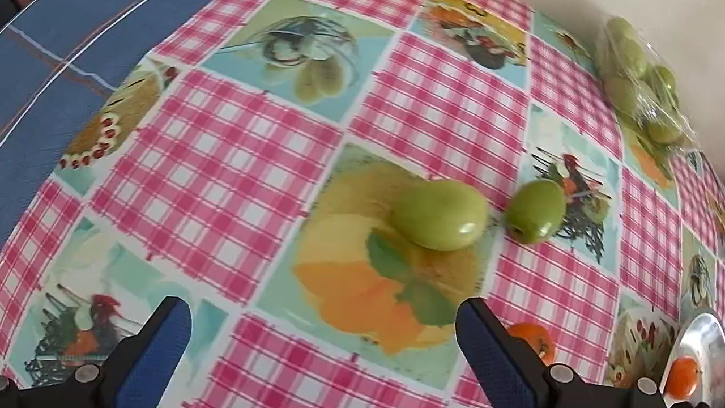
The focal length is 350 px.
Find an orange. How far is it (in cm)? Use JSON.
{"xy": [541, 336], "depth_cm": 15.0}
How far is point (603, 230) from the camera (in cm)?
21.4
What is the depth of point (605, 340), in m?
0.18
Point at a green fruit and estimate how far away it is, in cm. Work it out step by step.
Location: (440, 213)
Edge pixels: (424, 247), (457, 181)
Span in the image = √((457 - 424)² + (247 - 181)²) = 74 px
Physical span ≈ 3.9 cm
Depth = focal length × physical span / span in the image = 350 × 3.9 / 74 = 18.4 cm
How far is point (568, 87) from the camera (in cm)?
27.5
